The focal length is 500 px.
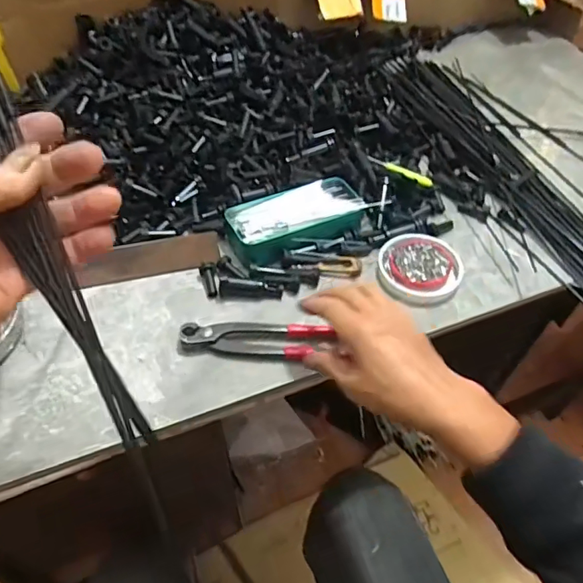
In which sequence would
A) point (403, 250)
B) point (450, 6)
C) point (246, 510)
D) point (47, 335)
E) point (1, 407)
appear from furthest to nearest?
point (246, 510), point (450, 6), point (403, 250), point (47, 335), point (1, 407)

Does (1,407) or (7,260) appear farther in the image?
(1,407)

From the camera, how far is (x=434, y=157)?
2.260 feet

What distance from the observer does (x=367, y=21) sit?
2.765 feet

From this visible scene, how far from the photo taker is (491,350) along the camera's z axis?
31.81 inches

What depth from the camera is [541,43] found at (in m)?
1.018

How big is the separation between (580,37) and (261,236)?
2260 mm

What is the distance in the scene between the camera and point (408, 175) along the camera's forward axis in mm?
636

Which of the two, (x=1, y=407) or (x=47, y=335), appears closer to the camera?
(x=1, y=407)

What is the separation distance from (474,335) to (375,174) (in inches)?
13.16

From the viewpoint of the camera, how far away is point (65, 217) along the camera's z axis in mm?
260

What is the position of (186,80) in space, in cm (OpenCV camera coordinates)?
(-14.2, -28.5, 67.9)

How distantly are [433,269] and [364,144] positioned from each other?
24.9 centimetres

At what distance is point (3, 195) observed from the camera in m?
0.230

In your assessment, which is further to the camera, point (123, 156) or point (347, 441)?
point (347, 441)

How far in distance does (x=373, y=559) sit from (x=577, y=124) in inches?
28.49

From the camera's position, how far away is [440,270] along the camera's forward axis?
0.541m

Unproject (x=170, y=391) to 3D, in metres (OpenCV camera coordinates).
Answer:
(-0.110, 0.090, 0.449)

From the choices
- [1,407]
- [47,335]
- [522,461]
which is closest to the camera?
[522,461]

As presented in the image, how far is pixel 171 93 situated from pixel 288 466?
0.911 meters

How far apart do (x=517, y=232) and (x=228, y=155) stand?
0.371 m

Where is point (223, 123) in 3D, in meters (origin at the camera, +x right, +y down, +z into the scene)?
(-0.088, -0.219, 0.654)

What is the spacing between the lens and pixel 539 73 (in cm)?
90.0
